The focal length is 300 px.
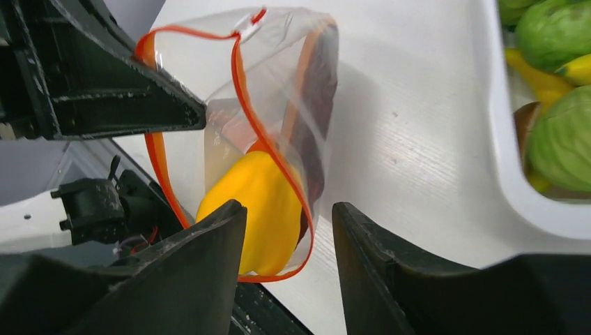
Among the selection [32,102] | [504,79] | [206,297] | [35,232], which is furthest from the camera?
[35,232]

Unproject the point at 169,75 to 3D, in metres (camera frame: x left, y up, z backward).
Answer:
(0.076, 0.055, -0.183)

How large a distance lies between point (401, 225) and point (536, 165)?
163 mm

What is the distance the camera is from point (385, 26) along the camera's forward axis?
412mm

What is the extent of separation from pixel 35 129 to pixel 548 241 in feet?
1.481

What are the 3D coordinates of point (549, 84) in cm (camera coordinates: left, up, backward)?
(-25.5, 8.2, -29.6)

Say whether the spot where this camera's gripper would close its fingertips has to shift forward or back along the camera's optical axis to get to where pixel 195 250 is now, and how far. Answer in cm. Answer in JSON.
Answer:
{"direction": "back", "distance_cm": 6.6}

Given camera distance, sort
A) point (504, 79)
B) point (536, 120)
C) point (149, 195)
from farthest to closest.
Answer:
point (149, 195) → point (536, 120) → point (504, 79)

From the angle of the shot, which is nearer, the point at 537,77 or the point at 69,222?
the point at 537,77

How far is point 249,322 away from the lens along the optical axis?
0.437 metres

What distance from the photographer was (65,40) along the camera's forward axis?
15.8 centimetres

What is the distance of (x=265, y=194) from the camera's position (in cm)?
21.1

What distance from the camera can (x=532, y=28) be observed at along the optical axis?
0.866 feet

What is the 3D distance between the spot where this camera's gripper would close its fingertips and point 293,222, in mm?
78

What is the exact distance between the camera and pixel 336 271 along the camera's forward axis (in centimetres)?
40.1

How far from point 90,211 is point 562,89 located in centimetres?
55.7

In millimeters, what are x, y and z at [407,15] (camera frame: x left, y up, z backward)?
(-154, 203, -402)

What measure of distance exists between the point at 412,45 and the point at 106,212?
47.1 centimetres

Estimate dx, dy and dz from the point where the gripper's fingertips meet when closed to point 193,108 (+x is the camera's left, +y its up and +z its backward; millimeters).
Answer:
(59, 54, -37)

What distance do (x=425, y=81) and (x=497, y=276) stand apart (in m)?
0.396

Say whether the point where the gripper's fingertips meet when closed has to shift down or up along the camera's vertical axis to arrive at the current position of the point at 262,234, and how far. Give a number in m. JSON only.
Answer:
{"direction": "down", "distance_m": 0.029}

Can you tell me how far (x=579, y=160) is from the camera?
0.705ft

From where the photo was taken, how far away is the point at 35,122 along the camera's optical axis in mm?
163

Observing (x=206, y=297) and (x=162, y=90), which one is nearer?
(x=206, y=297)

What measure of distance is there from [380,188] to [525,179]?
0.186 meters

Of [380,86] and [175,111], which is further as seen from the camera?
[380,86]

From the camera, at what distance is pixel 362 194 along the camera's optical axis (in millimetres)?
399
